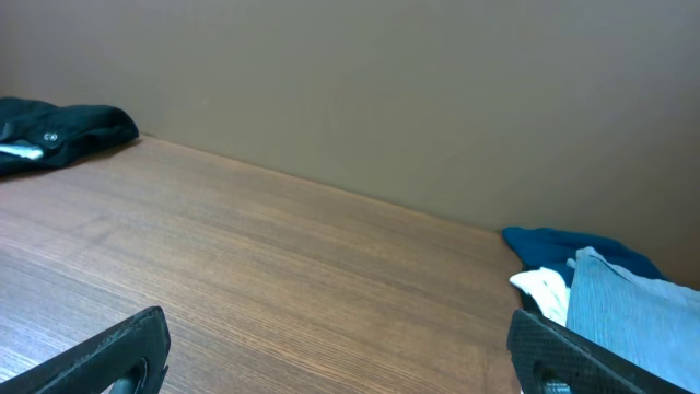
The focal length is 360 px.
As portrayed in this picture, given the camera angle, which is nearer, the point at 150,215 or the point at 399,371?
the point at 399,371

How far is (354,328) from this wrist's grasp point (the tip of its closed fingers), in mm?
279

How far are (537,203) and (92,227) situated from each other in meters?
0.638

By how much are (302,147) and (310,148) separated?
0.015m

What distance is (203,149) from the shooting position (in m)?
0.711

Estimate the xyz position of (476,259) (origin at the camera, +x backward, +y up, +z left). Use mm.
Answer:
(-518, -94, -190)

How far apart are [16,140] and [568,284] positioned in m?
0.811

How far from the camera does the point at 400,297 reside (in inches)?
16.24

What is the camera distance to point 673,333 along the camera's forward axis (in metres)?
0.379

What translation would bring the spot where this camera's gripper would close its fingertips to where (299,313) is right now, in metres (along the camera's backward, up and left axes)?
(-0.266, -0.085, 0.048)

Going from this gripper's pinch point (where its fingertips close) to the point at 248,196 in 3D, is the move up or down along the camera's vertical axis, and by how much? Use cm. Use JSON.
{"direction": "up", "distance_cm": 3.4}

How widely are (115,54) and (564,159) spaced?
82.2 centimetres

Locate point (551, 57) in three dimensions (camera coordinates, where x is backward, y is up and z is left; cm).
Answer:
(-49.0, 19.2, -28.6)

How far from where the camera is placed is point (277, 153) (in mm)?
670

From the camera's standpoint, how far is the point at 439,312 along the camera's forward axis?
1.307 ft

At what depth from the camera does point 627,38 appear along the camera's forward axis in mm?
459

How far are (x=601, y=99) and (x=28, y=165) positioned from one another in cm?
83.2

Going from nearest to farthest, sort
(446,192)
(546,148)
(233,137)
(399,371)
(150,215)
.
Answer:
(399,371)
(150,215)
(546,148)
(446,192)
(233,137)

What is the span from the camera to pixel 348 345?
33.4cm

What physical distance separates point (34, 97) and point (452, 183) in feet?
2.992

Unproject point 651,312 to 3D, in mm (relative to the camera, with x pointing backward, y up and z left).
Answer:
(-404, -134, -350)

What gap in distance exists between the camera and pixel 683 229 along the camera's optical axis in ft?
1.747

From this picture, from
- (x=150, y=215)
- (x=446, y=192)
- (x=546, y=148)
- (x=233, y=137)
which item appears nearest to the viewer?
(x=150, y=215)

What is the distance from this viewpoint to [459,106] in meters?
0.548

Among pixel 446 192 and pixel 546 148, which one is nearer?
pixel 546 148

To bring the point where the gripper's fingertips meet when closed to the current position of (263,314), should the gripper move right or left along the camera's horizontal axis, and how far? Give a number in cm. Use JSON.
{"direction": "left", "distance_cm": 8.3}

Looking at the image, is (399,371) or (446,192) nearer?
(399,371)
